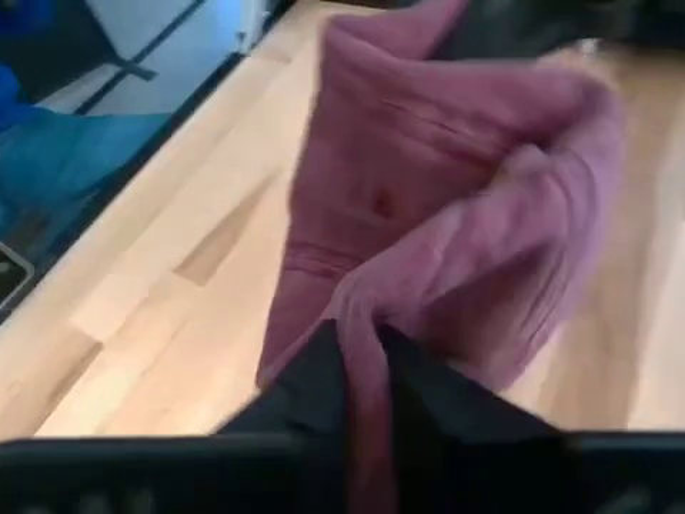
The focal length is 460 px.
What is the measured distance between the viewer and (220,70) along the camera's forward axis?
0.477 m

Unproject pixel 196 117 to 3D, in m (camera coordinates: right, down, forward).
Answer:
(-0.142, -0.134, 0.441)

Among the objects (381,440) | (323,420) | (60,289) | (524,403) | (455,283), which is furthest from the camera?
(60,289)

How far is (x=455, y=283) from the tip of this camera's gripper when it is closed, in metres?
0.027

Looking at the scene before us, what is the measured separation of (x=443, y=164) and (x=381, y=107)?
1.01 inches

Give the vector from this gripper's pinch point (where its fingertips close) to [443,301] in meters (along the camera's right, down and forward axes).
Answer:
(0.021, -0.008, 0.008)

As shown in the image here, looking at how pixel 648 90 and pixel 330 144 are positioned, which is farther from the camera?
pixel 648 90

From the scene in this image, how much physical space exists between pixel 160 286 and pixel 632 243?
322mm

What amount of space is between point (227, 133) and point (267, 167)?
65 millimetres

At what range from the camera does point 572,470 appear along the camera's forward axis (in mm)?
39

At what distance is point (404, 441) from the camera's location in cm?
8.2

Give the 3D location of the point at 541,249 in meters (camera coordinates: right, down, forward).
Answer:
(0.050, -0.002, 0.119)

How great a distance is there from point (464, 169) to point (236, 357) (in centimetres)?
21.1

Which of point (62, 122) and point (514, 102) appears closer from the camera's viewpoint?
point (514, 102)

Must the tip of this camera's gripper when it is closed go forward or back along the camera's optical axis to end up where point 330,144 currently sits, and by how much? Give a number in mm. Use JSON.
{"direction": "forward", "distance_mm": 45}

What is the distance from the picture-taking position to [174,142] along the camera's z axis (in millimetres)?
426

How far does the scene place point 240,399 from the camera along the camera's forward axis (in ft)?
0.926

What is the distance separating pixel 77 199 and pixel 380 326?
38.1 cm

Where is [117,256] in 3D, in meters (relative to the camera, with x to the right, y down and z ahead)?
(-0.180, -0.001, 0.360)

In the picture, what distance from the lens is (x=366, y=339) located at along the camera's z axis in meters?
0.093

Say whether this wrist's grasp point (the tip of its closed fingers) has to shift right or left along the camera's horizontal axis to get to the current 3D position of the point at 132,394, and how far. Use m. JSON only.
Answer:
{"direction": "left", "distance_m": 0.142}

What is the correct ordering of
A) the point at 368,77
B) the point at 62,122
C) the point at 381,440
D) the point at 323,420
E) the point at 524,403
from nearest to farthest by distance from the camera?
1. the point at 323,420
2. the point at 381,440
3. the point at 368,77
4. the point at 524,403
5. the point at 62,122

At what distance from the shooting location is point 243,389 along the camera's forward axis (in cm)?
28.6

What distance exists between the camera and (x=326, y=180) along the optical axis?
15.5 cm

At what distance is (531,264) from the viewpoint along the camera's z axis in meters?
0.120

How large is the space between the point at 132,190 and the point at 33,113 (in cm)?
32.7

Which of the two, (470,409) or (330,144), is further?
(330,144)
